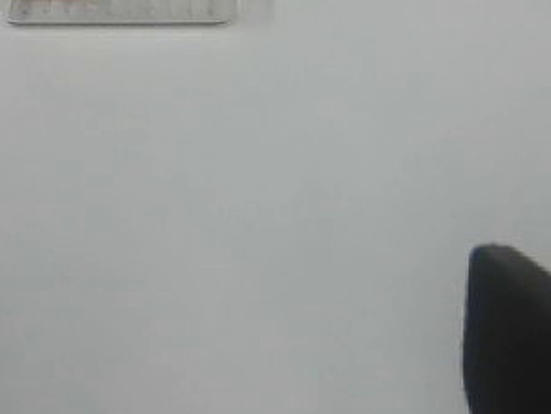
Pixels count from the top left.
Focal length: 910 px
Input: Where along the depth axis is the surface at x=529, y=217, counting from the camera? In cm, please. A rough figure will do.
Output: 41 cm
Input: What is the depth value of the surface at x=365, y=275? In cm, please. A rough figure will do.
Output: 39 cm
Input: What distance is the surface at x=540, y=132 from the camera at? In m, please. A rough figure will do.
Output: 0.43 m
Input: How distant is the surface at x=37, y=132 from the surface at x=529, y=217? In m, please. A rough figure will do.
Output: 0.22 m
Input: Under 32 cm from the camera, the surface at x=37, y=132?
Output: No
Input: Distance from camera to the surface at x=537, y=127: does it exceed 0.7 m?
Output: No
